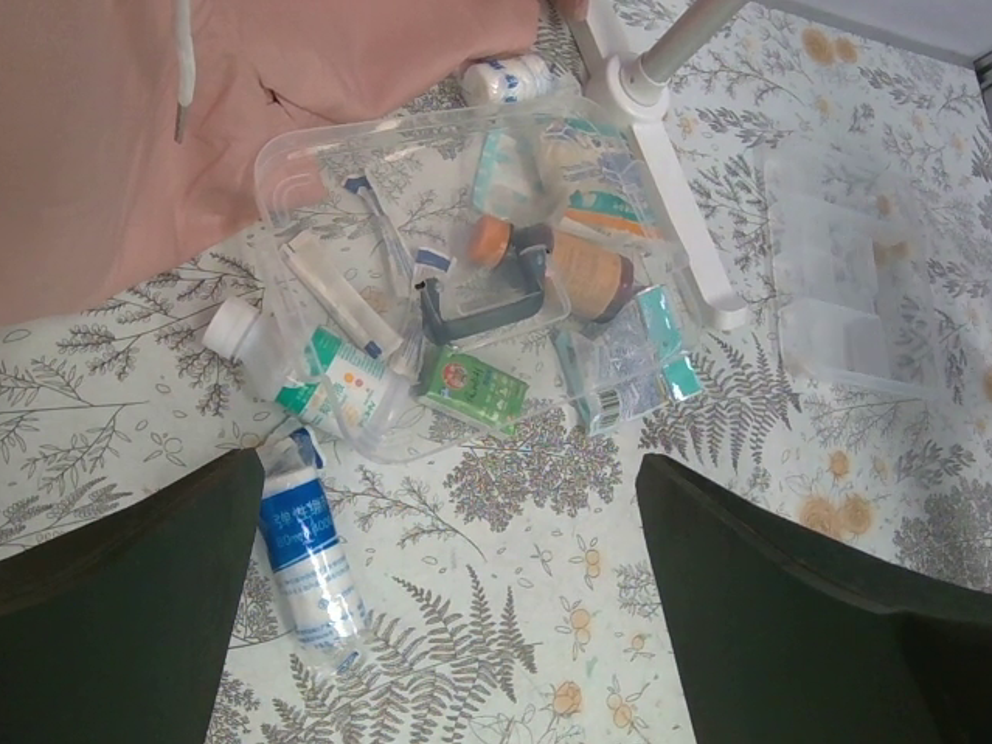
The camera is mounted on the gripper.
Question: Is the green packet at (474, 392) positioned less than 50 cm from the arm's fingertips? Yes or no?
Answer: Yes.

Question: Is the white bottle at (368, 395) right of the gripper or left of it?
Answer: For the white bottle at (368, 395), it's left.

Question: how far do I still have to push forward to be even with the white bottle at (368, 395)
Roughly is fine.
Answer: 12 cm or so.

